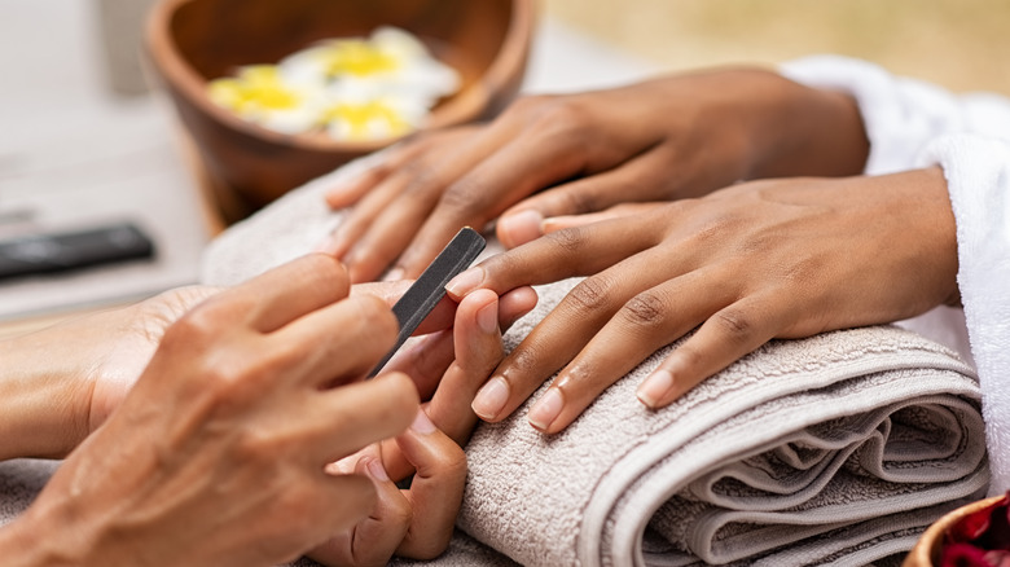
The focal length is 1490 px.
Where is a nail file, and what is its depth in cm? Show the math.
Pixel: (433, 286)
Edge pixels: (368, 376), (475, 231)
Apparent size = √((475 - 368)² + (376 - 231)²) = 180 px
Actual size ≈ 6.5 cm
Depth = focal length × actual size / apparent size = 1490 × 6.5 / 180 = 53.8 cm
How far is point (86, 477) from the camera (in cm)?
47.7
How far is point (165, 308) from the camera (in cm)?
59.1
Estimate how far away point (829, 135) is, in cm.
71.0
